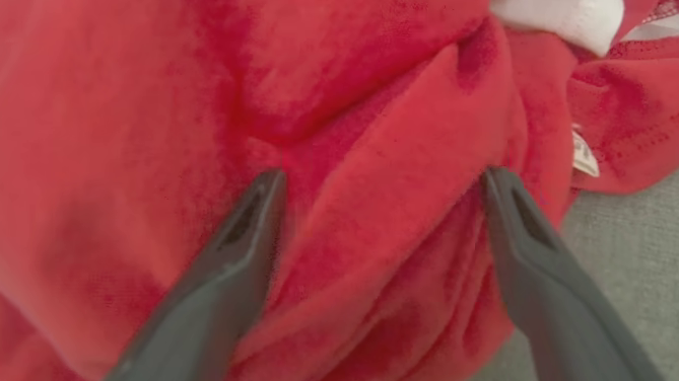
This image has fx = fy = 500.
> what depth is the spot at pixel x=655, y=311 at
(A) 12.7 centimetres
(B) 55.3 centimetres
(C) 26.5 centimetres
(A)
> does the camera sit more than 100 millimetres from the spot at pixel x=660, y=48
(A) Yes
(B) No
(A)
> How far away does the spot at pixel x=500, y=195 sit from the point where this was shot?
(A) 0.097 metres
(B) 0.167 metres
(A)
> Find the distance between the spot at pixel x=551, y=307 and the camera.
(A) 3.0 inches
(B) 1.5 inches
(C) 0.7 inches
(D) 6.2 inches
(A)
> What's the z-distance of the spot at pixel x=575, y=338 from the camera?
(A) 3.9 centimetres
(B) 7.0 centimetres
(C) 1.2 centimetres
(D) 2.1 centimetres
(B)
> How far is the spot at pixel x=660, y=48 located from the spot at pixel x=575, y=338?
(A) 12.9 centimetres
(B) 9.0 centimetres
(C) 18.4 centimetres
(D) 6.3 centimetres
(A)
